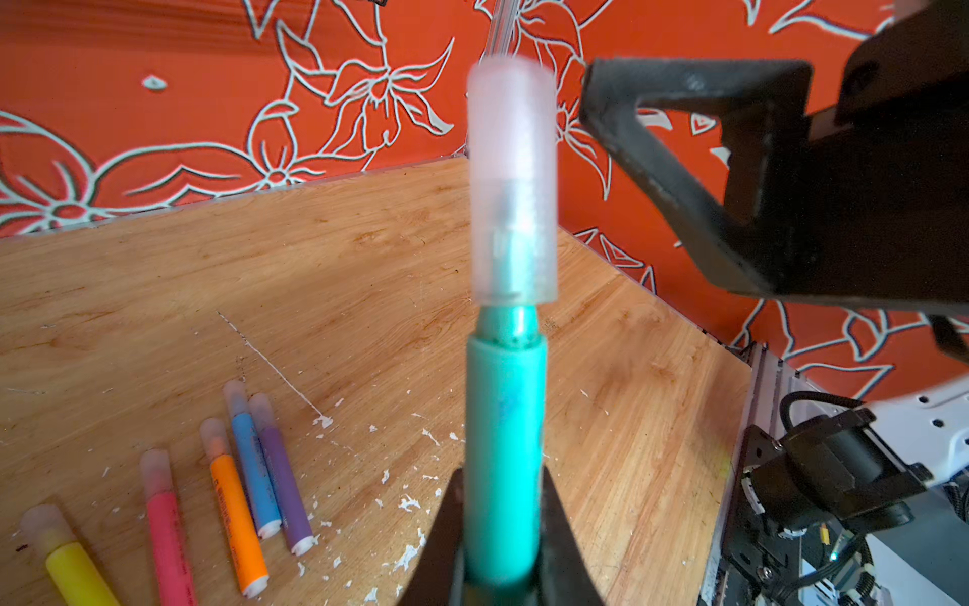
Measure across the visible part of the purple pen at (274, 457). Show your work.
Physical span ~ 13.4 cm
Edges: (255, 395), (304, 553)
Span in pixels = sqrt((304 - 255)**2 + (553 - 395)**2) = 165 px
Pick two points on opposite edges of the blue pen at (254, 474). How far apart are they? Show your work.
Physical span ~ 13.4 cm
Edges: (229, 381), (272, 536)
Span in pixels = sqrt((272 - 229)**2 + (536 - 381)**2) = 161 px
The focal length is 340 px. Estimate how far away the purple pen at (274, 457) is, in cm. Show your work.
Distance = focal length * physical span / span in pixels = 340 * 13.4 / 165 = 27.6 cm
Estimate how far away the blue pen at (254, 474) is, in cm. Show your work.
Distance = focal length * physical span / span in pixels = 340 * 13.4 / 161 = 28.3 cm
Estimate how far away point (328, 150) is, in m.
0.60
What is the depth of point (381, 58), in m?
0.58
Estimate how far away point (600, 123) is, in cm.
8.3
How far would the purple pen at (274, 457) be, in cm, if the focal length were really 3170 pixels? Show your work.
Distance = focal length * physical span / span in pixels = 3170 * 13.4 / 165 = 257.4 cm
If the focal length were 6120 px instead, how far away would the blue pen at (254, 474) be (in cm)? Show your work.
Distance = focal length * physical span / span in pixels = 6120 * 13.4 / 161 = 509.4 cm
